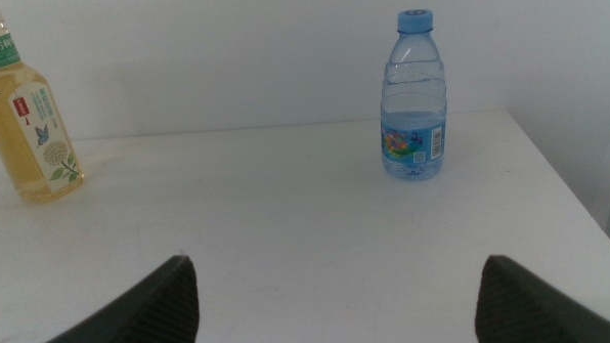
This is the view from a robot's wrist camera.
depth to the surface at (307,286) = 36.0 centimeters
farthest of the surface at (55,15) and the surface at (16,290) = the surface at (55,15)
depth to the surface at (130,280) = 38.7 centimeters
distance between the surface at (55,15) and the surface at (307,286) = 47.9 centimeters
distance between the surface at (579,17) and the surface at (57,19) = 64.3 centimeters
